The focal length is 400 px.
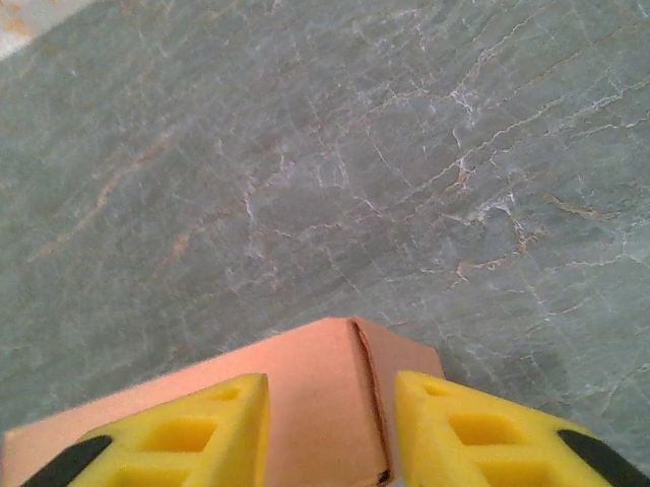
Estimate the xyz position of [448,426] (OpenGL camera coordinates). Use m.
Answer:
(0.020, -0.031, -0.066)

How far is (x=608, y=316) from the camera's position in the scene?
165 millimetres

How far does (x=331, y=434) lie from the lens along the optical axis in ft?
0.316

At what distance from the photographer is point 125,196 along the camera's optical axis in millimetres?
326

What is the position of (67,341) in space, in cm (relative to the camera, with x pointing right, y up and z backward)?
(-20.2, -7.8, -30.4)

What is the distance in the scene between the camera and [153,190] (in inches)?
12.34

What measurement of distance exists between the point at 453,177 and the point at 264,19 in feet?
0.705

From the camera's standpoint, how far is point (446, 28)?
0.242m

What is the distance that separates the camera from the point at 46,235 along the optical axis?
35.9 cm

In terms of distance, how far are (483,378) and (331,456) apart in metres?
0.108

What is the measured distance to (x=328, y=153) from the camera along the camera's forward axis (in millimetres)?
251

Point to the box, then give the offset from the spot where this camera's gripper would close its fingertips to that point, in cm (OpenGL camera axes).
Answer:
[315, 365], offset (-0.4, 0.2, -1.1)

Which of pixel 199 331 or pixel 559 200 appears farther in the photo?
pixel 199 331

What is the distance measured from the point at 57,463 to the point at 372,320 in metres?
0.162

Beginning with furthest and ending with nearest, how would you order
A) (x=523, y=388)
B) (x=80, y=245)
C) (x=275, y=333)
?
(x=80, y=245) → (x=275, y=333) → (x=523, y=388)

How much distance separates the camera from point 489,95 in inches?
8.54

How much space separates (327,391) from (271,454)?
22 millimetres

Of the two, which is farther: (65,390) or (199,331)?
(65,390)
